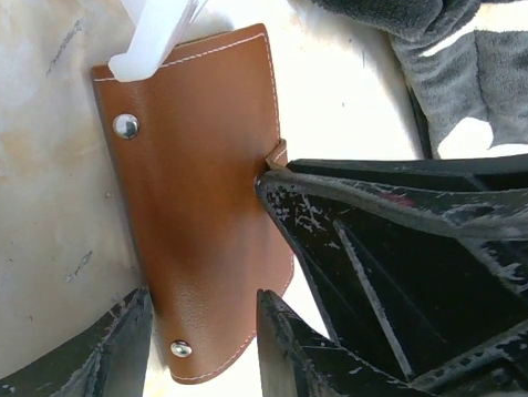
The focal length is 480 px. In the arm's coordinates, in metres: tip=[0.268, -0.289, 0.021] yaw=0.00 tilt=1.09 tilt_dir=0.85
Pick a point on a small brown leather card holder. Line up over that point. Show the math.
Small brown leather card holder: at (188, 119)
Where the gripper would land: (184, 297)
Error right in the picture ≈ -0.005 m
Error up in the picture ≈ 0.054 m
Picture right, in the arm's axes = (cos(yaw), sin(yaw)) = (cos(0.00), sin(0.00)) = (1.000, 0.000)
Picture up, in the arm's axes = (-sin(yaw), cos(yaw)) = (0.000, 1.000)
Move = error right * picture right + error up * picture up = -0.005 * (1.000, 0.000) + 0.054 * (0.000, 1.000) = (-0.005, 0.054) m
Target = tip + move = (0.268, -0.289) + (-0.005, 0.054) = (0.263, -0.235) m
Distance to move = sqrt((-0.005)^2 + 0.054^2) = 0.054 m
Already lined up (within 0.02 m)? 0.054 >= 0.02, so no
